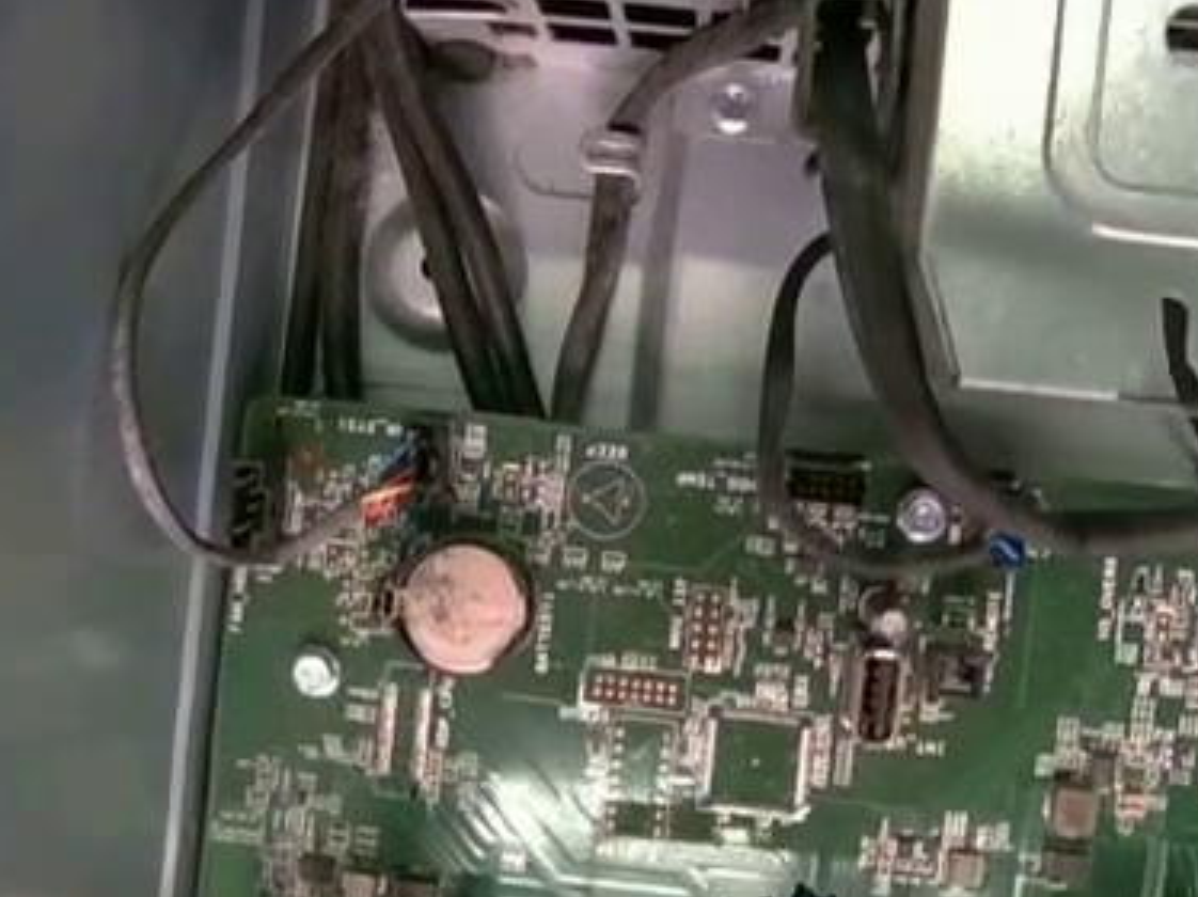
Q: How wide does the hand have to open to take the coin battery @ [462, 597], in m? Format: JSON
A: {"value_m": 0.021}
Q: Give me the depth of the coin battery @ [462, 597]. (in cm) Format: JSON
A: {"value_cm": 19.9}
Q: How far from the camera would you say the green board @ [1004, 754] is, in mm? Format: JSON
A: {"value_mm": 203}
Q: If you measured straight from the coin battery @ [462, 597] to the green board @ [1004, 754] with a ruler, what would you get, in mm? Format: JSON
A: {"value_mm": 90}
